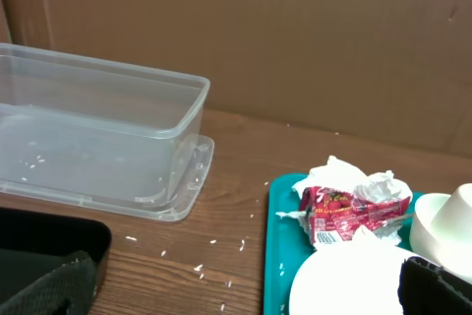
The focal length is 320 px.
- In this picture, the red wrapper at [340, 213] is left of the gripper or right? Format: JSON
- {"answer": "right"}
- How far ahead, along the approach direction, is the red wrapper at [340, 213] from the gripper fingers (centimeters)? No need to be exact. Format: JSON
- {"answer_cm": 21}
